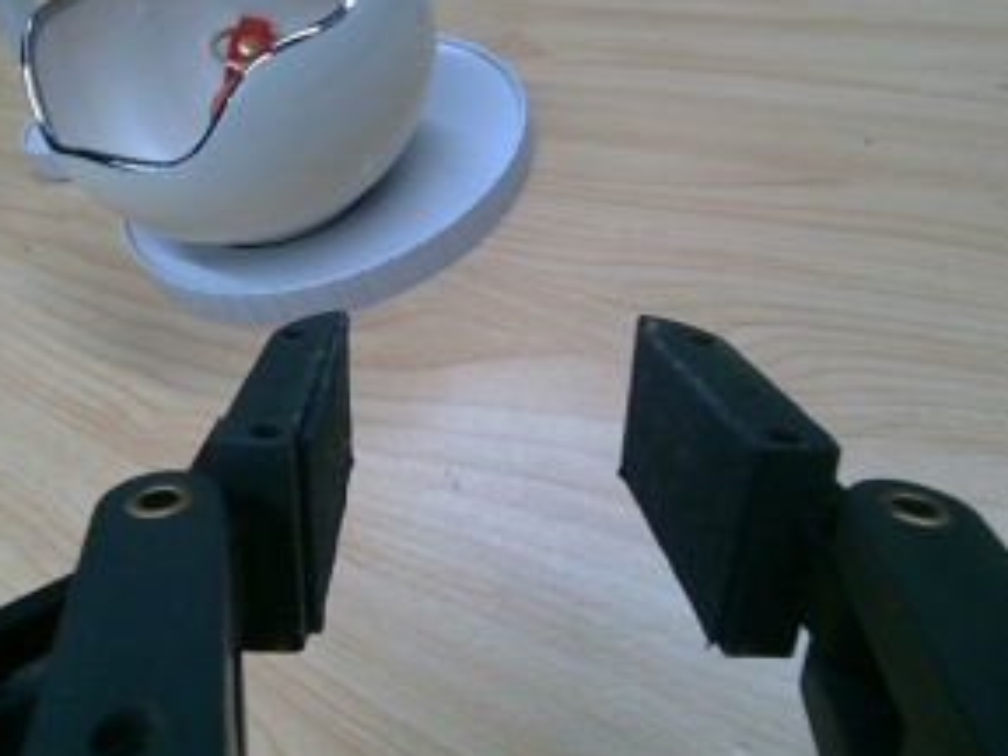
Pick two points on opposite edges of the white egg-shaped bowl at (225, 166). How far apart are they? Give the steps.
Real span ≈ 13.1 cm
Opposite edges: (26, 87), (425, 87)
Span in pixels = 425 - 26 = 399 px
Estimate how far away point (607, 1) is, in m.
0.357
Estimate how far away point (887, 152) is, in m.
0.253
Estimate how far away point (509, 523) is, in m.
0.197
